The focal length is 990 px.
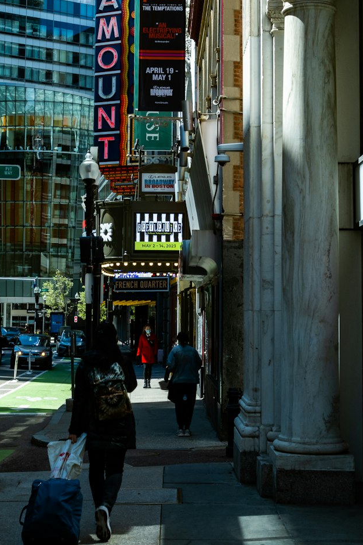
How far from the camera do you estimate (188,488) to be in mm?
11048

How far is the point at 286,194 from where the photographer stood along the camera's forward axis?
32.6 ft

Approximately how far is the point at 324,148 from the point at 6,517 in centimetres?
468

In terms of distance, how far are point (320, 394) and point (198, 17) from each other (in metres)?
20.6

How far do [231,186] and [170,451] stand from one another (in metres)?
4.68

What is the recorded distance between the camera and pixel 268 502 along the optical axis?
9.98 metres

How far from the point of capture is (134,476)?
1209 centimetres

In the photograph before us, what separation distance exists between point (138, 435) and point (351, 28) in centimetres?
910

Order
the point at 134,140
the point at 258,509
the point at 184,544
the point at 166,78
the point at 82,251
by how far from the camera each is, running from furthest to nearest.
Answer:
the point at 134,140, the point at 166,78, the point at 82,251, the point at 258,509, the point at 184,544

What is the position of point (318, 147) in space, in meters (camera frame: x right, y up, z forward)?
(1.36, 1.24, 9.78)

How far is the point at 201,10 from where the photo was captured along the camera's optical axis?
89.4 ft

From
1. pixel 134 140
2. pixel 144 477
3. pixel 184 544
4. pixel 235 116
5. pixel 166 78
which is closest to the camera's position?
pixel 184 544

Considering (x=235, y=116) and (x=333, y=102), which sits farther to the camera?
(x=235, y=116)

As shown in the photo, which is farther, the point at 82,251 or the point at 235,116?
the point at 82,251

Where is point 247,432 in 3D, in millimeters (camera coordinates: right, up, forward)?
(750, -1827, 11470)

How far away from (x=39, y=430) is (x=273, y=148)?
8.95 meters

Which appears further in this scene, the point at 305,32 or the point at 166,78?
the point at 166,78

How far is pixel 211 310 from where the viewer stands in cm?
2091

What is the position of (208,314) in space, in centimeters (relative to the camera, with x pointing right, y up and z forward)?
(61, -95, 2243)

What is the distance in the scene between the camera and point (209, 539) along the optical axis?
8232 mm

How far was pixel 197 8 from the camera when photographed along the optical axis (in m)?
27.7

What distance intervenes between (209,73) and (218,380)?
962 centimetres

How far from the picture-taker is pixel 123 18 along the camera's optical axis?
3692 centimetres
